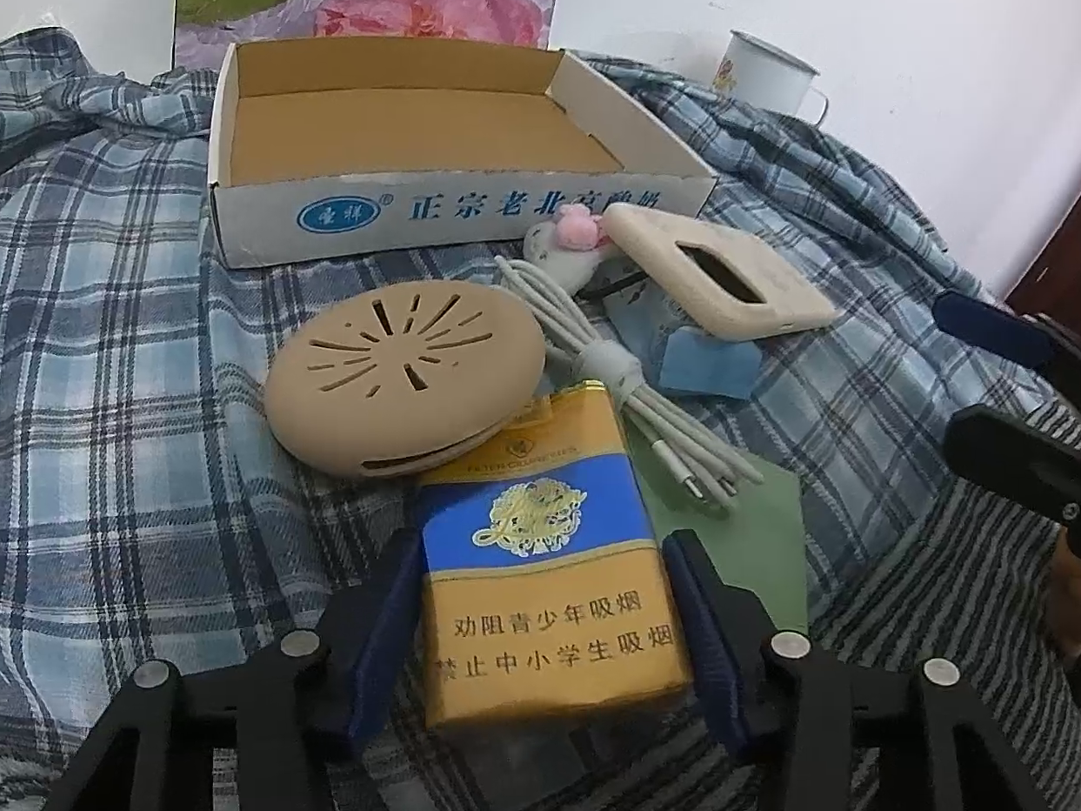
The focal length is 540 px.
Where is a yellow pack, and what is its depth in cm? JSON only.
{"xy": [547, 598], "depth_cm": 10.2}
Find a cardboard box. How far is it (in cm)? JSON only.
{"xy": [344, 146], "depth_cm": 24.7}
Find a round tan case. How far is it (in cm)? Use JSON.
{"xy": [397, 378], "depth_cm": 13.0}
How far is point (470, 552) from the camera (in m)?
0.110
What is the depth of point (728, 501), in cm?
15.1
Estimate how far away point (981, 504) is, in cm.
19.0
